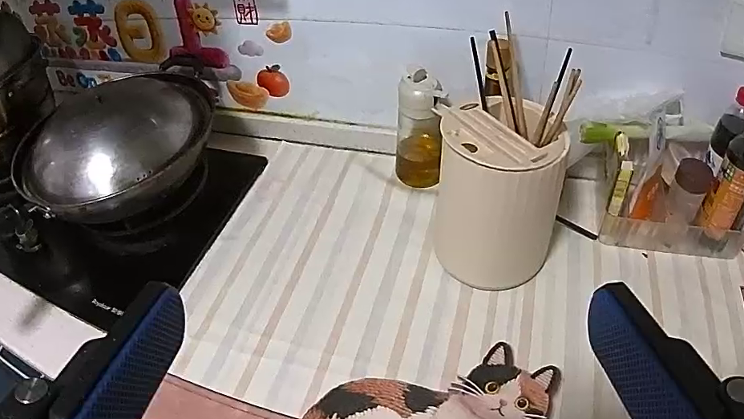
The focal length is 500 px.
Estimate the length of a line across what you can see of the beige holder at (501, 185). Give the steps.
Real size ≈ 13.8 cm
Edge pixels: (437, 194), (559, 200)
Apparent size = √((559 - 437)² + (200 - 194)²) = 122 px
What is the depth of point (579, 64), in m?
0.662
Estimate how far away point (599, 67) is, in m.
0.654
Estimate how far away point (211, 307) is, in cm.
58.5
